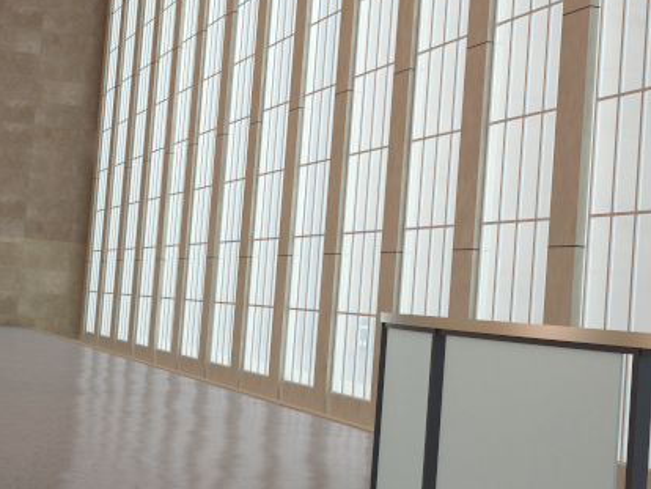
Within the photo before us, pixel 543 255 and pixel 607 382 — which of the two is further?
pixel 543 255

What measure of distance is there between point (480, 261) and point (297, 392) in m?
9.04

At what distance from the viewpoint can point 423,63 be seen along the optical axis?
86.6 ft

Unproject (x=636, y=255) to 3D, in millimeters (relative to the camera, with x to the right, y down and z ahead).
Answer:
(4154, 141, 19068)

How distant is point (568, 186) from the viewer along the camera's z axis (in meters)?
20.6

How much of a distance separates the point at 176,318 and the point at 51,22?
20.7 meters

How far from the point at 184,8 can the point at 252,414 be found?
25707mm

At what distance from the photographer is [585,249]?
20.3 m

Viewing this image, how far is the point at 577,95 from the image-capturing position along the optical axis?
810 inches

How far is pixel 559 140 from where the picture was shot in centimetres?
2099

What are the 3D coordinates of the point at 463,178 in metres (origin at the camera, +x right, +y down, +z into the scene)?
(2.34, -1.13, 24.02)

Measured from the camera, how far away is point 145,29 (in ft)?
169

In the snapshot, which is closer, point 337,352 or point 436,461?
point 436,461

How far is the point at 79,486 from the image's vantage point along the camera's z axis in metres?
12.4

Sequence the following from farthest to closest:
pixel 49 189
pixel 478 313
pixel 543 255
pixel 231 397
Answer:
1. pixel 49 189
2. pixel 231 397
3. pixel 478 313
4. pixel 543 255

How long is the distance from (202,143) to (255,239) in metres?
7.13

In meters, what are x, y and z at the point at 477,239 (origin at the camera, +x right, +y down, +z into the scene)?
(2.51, -0.08, 23.44)

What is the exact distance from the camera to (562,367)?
26.7 feet

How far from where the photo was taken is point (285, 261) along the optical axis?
3276cm

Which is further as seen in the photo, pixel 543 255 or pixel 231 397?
pixel 231 397

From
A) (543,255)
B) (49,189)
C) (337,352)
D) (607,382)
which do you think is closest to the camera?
(607,382)

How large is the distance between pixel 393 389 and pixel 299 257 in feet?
69.8

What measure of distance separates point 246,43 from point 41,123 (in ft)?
71.6
